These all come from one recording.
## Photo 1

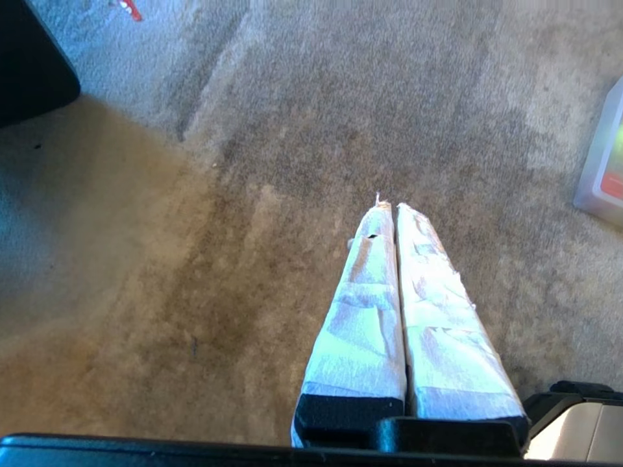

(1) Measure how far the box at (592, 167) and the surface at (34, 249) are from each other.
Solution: Approximately 88.3 cm.
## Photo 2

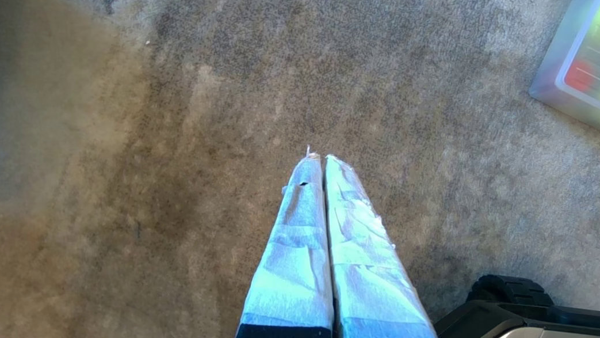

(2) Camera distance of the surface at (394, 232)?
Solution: 58.3 cm from the camera.
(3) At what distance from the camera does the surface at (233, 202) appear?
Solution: The depth is 56.8 cm.
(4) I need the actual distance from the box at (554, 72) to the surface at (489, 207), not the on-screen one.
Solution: They're about 21.3 cm apart.
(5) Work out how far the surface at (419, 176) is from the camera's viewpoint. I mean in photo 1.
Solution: It's roughly 68.0 cm from the lens.
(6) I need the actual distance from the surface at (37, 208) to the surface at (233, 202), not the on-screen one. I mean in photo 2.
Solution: That's roughly 29.9 cm.
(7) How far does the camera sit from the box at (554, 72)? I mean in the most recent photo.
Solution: Roughly 54.4 cm.
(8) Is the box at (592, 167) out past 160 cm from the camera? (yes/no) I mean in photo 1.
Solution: no
